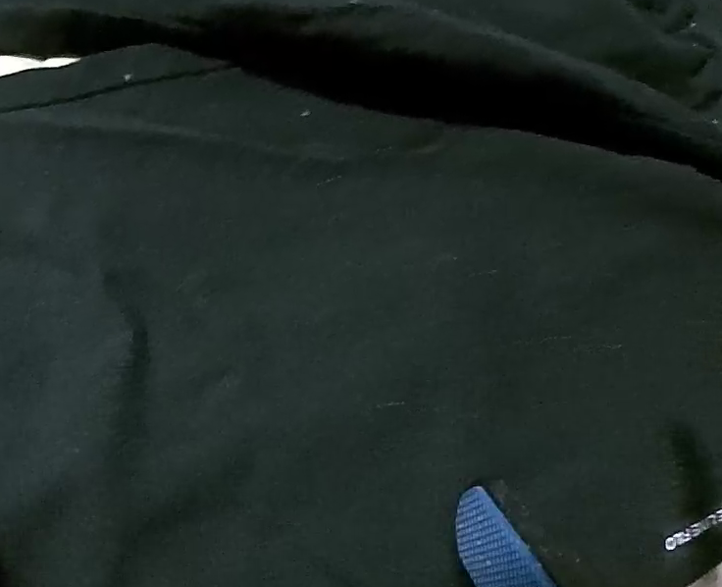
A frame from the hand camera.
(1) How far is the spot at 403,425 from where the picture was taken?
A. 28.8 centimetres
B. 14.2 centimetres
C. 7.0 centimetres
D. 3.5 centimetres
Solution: B. 14.2 centimetres
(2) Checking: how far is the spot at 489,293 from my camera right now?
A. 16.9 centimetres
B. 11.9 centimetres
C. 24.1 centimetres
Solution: A. 16.9 centimetres
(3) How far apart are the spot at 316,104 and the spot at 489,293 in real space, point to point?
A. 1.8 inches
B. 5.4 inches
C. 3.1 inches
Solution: C. 3.1 inches
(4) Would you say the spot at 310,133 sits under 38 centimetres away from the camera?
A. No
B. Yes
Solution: B. Yes
